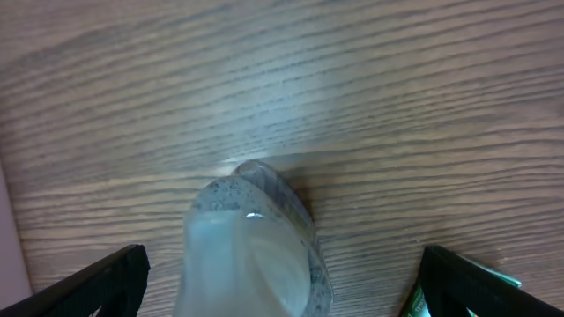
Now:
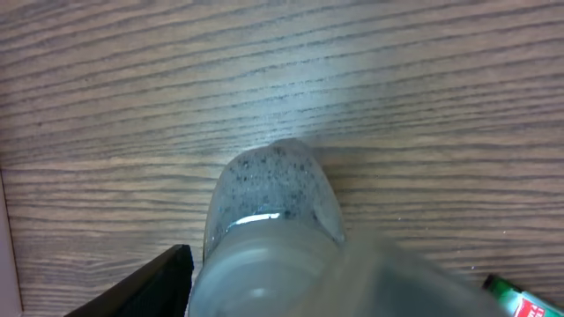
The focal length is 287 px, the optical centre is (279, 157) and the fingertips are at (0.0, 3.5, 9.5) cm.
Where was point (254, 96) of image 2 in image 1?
[227, 117]
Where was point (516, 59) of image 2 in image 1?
[433, 72]
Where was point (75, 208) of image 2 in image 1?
[80, 226]
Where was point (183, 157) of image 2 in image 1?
[173, 173]
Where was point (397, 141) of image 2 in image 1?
[347, 144]
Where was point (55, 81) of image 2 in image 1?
[54, 117]
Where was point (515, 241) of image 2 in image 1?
[449, 216]
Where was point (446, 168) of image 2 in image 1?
[389, 162]
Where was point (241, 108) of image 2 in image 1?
[217, 128]
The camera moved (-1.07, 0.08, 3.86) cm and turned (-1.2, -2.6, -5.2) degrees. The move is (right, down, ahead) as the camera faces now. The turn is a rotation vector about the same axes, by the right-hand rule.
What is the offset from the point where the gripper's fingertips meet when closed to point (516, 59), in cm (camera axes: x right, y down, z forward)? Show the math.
Match in image 1: (433, 72)
Lens distortion: small
Corrected for the turn = (433, 72) rotated by (1.2, 2.6, 5.2) degrees = (459, 78)
Shift in x = 459 - 516 = -57 px
Pixels from centre = 459 - 279 = 180 px
Depth = (focal length · move right - pixels from centre · move ahead) / shift = (287 · (-1.07) - 180 · 3.86) / (-57) = (-307.09 - 694.8) / (-57) = -1001.89 / (-57) = 17.6 cm
Right of the camera ≈ 14.8 cm
Down from the camera ≈ -6.1 cm
Offset = (right, down, depth) - fingertips = (14.8, -6.1, 17.6) - (0.0, 3.5, 9.5) = (14.8, -9.6, 8.1) cm
Is that point where the fingertips would close? no
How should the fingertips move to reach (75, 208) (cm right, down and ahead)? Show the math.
Match in image 1: (80, 226)
Lens distortion: small
Corrected for the turn = (80, 226) rotated by (1.2, 2.6, 5.2) degrees = (95, 201)
Shift in x = 95 - 75 = 20 px
Pixels from centre = 95 - 279 = -184 px
Depth = (focal length · move right - pixels from centre · move ahead) / shift = (287 · (-1.07) - (-184) · 3.86) / 20 = (-307.09 - (-710.24)) / 20 = 403.15 / 20 = 20.2 cm
Right of the camera ≈ -14.6 cm
Down from the camera ≈ 3.6 cm
Offset = (right, down, depth) - fingertips = (-14.6, 3.6, 20.2) - (0.0, 3.5, 9.5) = (-14.6, 0.1, 10.7) cm
Is that point where the fingertips would close? no
